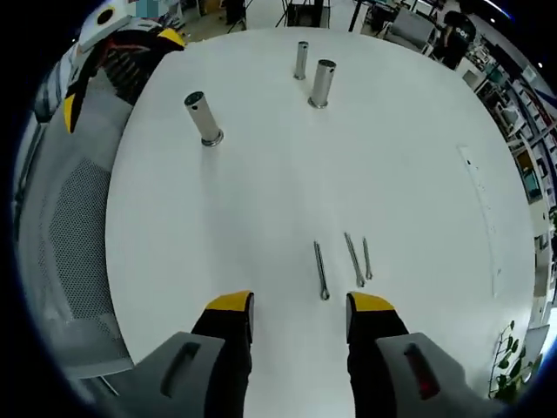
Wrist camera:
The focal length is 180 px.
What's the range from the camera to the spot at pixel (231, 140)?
18.5 cm
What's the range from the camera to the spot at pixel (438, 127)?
22.1 cm
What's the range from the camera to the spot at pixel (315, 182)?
17.5 cm
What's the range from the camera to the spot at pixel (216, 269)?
14.9 cm
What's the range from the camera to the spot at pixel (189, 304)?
13.8 cm
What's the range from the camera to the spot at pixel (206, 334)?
6.3 cm
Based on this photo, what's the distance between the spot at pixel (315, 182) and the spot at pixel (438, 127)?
27.3 cm
